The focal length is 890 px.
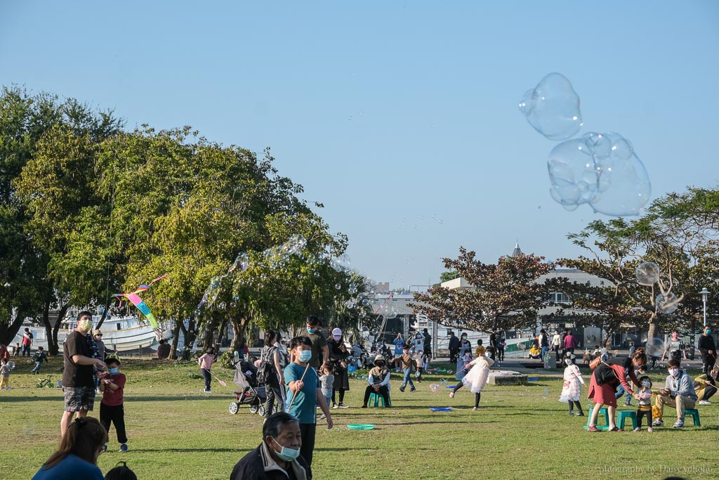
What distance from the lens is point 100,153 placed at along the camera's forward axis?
1468 inches

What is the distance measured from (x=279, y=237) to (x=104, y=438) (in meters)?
26.1

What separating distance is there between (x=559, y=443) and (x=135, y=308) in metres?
26.9

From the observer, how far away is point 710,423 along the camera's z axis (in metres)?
14.9

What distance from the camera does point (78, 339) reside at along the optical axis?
403 inches

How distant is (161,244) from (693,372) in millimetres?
18938

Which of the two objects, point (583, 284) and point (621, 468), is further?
point (583, 284)

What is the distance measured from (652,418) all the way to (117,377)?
864cm

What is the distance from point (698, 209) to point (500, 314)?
10.2m

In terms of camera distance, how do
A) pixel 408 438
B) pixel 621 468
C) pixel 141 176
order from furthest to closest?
pixel 141 176
pixel 408 438
pixel 621 468

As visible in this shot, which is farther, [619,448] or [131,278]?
[131,278]

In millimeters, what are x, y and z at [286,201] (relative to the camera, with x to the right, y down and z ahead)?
(-3267, -1736, 39844)

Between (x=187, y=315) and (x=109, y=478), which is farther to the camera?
(x=187, y=315)

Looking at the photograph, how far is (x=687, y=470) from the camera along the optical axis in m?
9.96

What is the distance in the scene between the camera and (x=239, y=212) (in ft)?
110

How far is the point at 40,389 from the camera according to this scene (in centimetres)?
2267

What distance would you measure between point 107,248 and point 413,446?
2529 cm

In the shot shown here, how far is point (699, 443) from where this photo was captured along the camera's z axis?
12281 mm

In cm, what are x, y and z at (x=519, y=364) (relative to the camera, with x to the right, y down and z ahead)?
(648, 504, 3594)

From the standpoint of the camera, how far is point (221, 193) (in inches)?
1352

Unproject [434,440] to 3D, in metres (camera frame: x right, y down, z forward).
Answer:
(1.06, 2.82, 12.44)

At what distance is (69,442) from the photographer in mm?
5199

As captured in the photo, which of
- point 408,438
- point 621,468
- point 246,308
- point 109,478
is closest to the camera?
point 109,478
